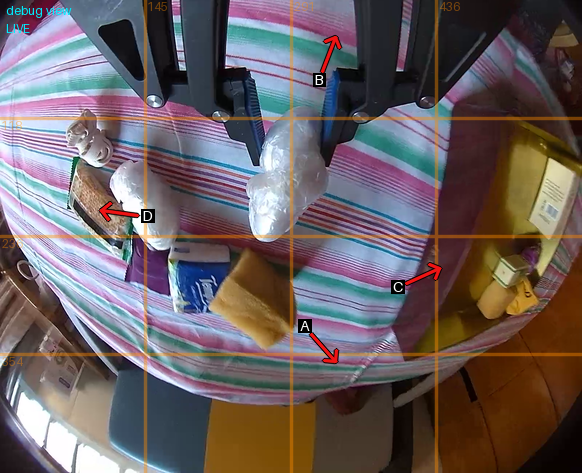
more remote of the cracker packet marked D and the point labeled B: The cracker packet marked D.
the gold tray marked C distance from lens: 0.16 m.
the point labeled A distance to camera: 0.30 m.
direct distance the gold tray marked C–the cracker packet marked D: 0.31 m.
